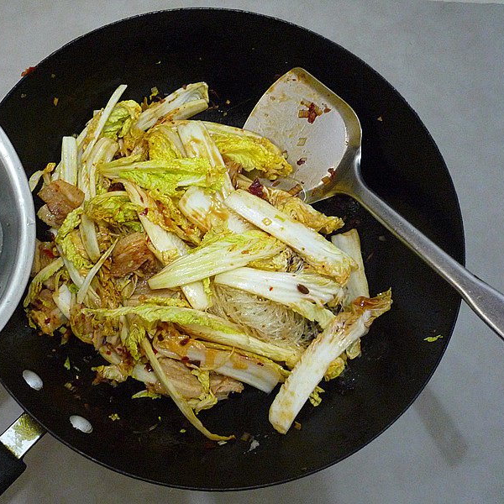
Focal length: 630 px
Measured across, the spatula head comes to 4 inches.
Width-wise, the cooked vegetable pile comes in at 10 inches.
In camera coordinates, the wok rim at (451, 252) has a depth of 18 inches.
